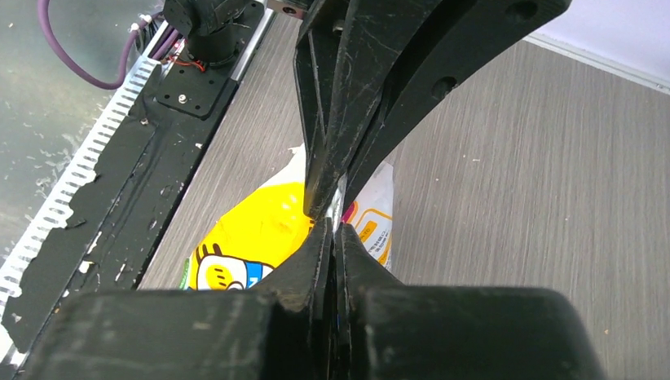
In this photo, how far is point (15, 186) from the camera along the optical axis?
388 mm

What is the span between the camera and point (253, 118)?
1.495 ft

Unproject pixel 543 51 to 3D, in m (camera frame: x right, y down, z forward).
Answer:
(0.339, -0.225, 0.563)

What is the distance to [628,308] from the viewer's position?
44.1 cm

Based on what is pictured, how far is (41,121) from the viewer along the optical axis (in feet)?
1.359

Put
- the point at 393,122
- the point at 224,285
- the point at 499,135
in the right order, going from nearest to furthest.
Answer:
the point at 393,122 < the point at 224,285 < the point at 499,135

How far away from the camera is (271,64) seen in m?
0.485

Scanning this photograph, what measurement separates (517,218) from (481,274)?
0.312 feet

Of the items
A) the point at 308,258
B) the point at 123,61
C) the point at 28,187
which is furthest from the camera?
the point at 123,61

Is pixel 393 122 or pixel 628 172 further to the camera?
pixel 628 172

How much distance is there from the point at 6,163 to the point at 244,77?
0.285 meters

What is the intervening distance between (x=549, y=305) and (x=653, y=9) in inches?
29.35

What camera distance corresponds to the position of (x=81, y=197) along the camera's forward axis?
393 mm

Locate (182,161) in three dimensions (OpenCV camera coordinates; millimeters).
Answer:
(-183, -34, 425)

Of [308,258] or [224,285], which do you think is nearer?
[308,258]

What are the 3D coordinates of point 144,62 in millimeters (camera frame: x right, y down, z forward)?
(-247, -166, 458)

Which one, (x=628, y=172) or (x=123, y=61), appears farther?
(x=628, y=172)

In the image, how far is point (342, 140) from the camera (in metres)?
0.128

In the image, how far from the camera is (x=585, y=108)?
0.537 metres

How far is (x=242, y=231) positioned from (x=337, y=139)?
101 mm

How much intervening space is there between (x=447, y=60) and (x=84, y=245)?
1.375 feet

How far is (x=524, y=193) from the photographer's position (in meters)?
0.474

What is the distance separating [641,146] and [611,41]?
0.697 feet
